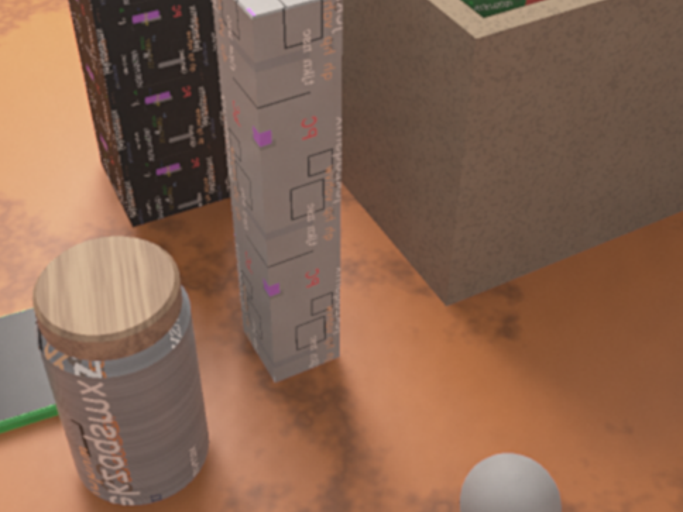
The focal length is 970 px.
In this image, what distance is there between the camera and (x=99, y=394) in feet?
1.265

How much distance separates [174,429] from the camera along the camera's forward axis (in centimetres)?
41.8

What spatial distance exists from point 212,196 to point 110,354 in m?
0.235

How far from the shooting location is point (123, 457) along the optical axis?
1.364 feet

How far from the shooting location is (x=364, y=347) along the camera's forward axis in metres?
0.518

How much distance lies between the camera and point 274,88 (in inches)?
14.87

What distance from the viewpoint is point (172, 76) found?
52.7cm

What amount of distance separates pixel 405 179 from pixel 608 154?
108 mm

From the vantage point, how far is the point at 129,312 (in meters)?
0.376

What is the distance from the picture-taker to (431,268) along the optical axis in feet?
1.773

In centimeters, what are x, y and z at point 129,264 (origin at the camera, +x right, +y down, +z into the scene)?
(-8.7, 0.4, 39.5)

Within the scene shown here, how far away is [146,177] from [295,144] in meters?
0.187

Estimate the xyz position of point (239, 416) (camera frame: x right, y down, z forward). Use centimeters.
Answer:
(-5.1, 8.0, 48.5)
